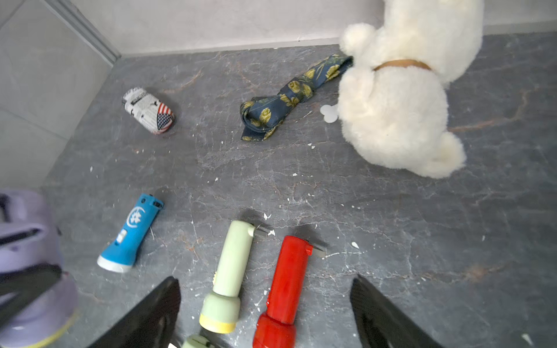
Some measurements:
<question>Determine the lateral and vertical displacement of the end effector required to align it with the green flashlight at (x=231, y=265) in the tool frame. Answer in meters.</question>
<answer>To line the gripper up with the green flashlight at (x=231, y=265) in its own frame, it should move 0.048 meters to the left and 0.121 meters down.</answer>
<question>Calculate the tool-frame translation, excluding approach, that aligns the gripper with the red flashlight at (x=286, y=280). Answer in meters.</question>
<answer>In the gripper frame, pointing the fingers straight at the red flashlight at (x=286, y=280) calls for a shift of 0.020 meters to the right and 0.115 meters down.</answer>
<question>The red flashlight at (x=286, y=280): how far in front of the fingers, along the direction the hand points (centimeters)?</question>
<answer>Still 8.8 centimeters.</answer>
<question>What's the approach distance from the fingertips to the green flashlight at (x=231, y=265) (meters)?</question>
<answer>0.112 meters along the approach axis.</answer>
